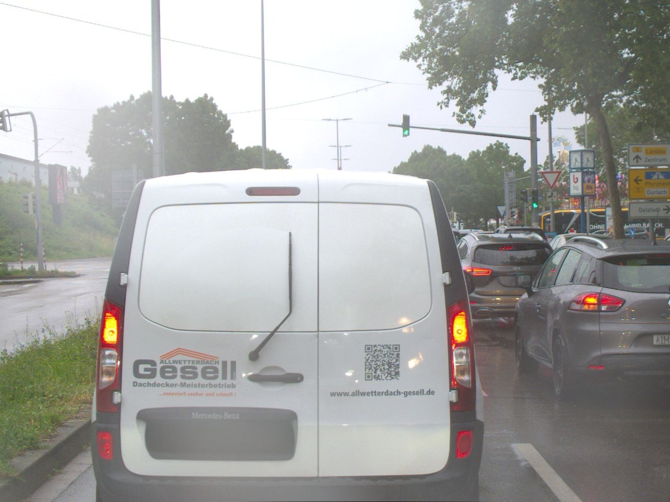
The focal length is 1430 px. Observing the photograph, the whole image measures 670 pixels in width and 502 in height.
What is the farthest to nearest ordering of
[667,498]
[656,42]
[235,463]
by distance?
[656,42]
[667,498]
[235,463]

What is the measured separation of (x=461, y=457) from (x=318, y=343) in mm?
768

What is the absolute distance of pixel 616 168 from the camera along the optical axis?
4359 cm

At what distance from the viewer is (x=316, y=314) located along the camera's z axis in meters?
6.00

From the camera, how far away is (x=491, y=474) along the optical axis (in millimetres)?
5996

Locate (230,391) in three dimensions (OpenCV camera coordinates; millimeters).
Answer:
(-431, 576, 5937)

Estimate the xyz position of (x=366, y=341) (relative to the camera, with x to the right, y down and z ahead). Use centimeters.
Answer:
(13, 38, 602)

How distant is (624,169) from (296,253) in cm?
4288

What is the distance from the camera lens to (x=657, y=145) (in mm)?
43298

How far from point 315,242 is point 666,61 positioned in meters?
33.5

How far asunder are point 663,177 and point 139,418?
127 ft

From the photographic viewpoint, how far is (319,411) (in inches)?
235

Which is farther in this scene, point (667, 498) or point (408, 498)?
point (667, 498)

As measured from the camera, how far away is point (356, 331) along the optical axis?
602cm

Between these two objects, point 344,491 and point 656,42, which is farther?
point 656,42

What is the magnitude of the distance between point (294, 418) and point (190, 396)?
1.45ft

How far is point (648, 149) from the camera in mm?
43324

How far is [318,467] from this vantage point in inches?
236

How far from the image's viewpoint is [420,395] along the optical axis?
6049 mm

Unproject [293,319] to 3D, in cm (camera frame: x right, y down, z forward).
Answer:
(-17, 29, 604)

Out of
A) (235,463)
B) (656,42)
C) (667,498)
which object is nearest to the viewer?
(235,463)

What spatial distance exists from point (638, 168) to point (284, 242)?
126 feet

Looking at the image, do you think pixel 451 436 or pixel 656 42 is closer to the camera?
pixel 451 436
